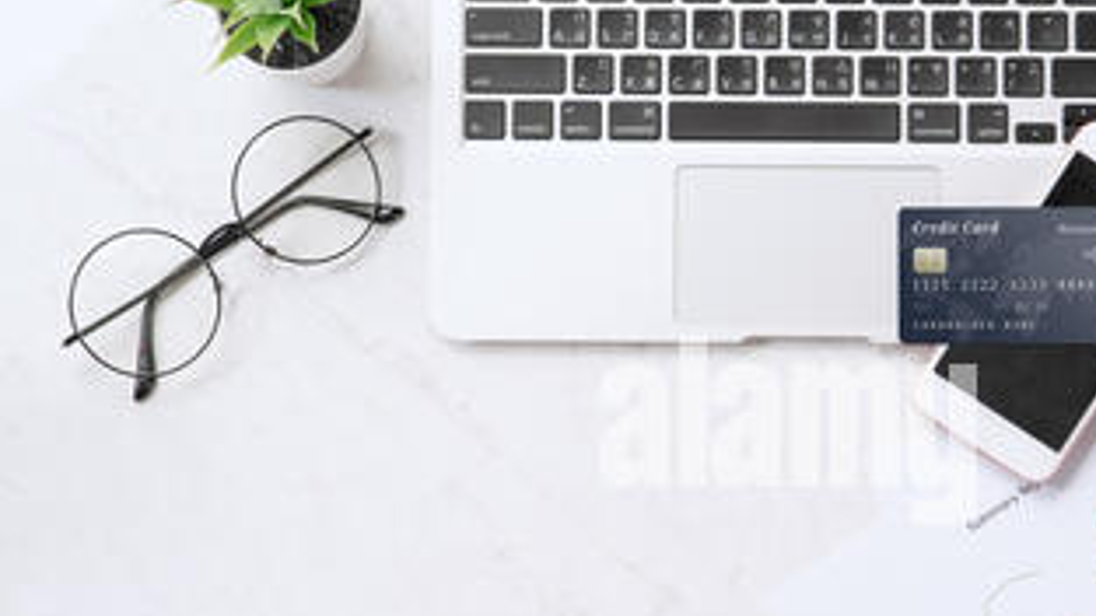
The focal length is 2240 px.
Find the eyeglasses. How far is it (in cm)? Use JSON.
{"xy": [180, 278], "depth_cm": 90.2}
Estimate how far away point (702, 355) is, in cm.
89.9
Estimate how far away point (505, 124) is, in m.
0.882
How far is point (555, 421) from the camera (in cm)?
90.1
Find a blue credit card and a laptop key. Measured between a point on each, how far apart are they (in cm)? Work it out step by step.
Blue credit card: at (1010, 274), depth ≈ 89.1 cm
Laptop key: at (782, 120), depth ≈ 88.3 cm
Gap in the image plane ≈ 10.9 cm
Depth gap = 89.1 - 88.3 = 0.8 cm
Total distance = √(gap in the image plane² + depth gap²) = √(10.9² + 0.8²) = 10.9 cm
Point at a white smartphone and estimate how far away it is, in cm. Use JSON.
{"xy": [1080, 376], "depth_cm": 89.2}
